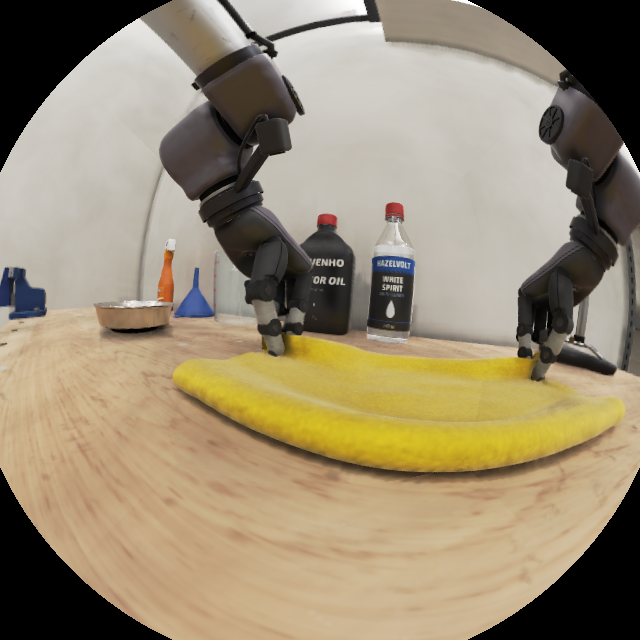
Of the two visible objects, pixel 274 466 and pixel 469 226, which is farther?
pixel 469 226

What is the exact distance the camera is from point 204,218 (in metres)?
0.15

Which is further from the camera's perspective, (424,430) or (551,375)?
(551,375)

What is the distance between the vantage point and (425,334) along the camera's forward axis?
42.8cm

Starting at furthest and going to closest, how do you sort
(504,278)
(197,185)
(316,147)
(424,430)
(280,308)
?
(316,147)
(504,278)
(280,308)
(197,185)
(424,430)

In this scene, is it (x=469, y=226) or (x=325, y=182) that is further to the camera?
(x=325, y=182)

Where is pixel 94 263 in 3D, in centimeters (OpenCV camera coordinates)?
(-99.0, -24.8, 52.6)

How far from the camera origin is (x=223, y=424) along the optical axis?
89mm

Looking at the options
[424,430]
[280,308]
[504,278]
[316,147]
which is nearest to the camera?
[424,430]

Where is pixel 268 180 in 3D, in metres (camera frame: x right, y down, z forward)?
(-0.152, -0.412, 0.521)

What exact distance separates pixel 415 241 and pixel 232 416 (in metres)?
0.47

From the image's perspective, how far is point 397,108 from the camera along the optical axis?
0.38m

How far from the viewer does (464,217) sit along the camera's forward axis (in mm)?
372

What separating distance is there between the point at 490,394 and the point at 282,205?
1.923 feet

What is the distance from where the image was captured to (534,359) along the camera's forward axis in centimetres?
13.2

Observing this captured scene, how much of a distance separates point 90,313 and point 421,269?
852 mm

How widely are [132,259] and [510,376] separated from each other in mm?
1292

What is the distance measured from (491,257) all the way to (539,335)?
0.30m

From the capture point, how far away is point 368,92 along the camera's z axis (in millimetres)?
391

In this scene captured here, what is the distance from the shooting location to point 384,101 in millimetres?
383

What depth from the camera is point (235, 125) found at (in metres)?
0.10

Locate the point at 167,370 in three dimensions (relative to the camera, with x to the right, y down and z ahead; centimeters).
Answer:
(-12.4, 4.1, 13.8)

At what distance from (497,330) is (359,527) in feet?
1.69
